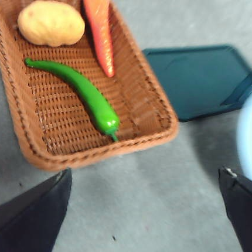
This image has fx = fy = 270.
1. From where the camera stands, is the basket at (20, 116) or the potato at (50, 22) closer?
The basket.
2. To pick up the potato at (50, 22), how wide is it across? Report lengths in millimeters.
About 63 millimeters.
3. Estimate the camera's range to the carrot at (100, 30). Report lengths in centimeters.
About 41.0 centimeters.
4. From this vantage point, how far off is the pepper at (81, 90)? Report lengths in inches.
About 14.2 inches.
